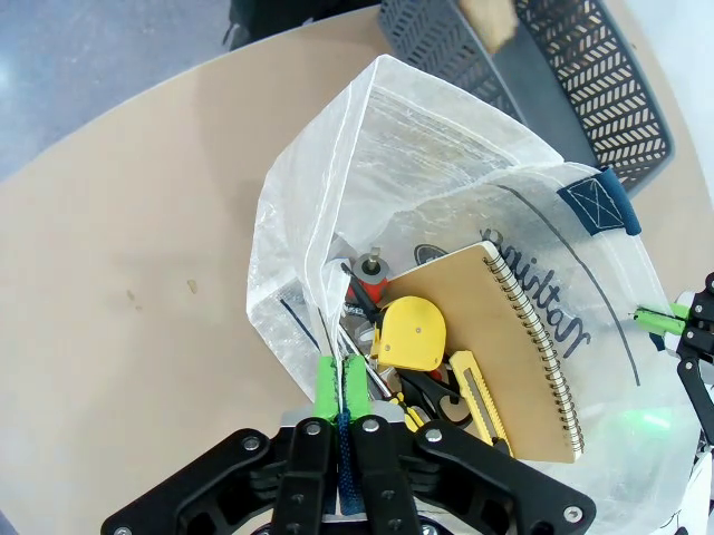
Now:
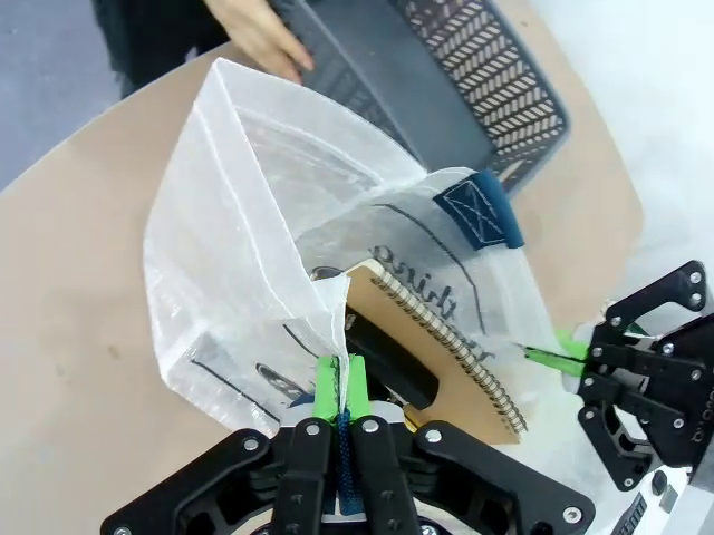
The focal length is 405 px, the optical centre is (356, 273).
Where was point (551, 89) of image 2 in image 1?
[659, 113]
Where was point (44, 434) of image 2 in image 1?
[103, 355]
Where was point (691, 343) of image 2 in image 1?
out of view
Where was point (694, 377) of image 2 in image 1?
out of view
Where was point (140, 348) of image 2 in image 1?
[224, 288]
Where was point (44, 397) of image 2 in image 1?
[113, 319]
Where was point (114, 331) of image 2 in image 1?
[202, 267]
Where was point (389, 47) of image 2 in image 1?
[510, 47]
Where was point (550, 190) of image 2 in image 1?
[643, 215]
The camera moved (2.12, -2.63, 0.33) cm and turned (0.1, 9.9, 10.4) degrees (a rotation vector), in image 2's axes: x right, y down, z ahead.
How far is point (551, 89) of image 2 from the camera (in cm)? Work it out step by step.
In image 1: (659, 113)
Lens distortion: too large to triangulate
Depth ~ 36.9 cm
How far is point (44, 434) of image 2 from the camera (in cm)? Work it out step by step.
In image 1: (103, 355)
Lens distortion: too large to triangulate
Depth ~ 27.5 cm
